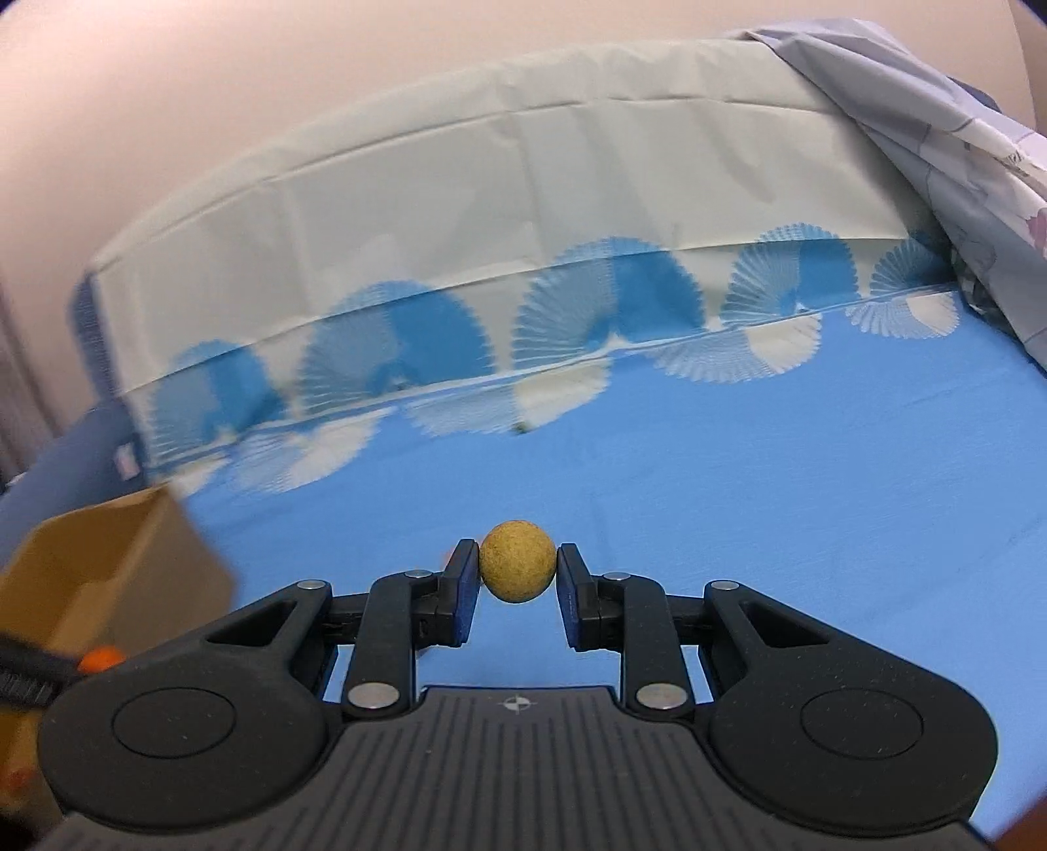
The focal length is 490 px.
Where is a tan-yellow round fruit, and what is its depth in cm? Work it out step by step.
Location: (517, 554)
Opposite edges: (517, 520), (517, 602)
Size in the image = 602 - 520 = 82 px
Physical size ≈ 2.2 cm
Depth = focal length * physical size / size in the image = 490 * 2.2 / 82 = 13.1 cm
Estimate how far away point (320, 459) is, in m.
0.588
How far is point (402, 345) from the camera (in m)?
0.626
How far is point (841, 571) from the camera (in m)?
0.284
